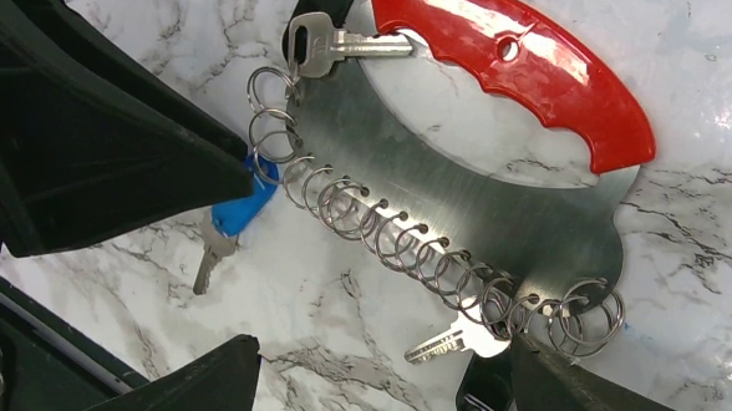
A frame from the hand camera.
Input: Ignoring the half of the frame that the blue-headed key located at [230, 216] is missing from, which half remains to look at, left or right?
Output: Left
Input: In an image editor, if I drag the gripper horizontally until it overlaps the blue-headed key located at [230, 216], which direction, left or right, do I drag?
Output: Left
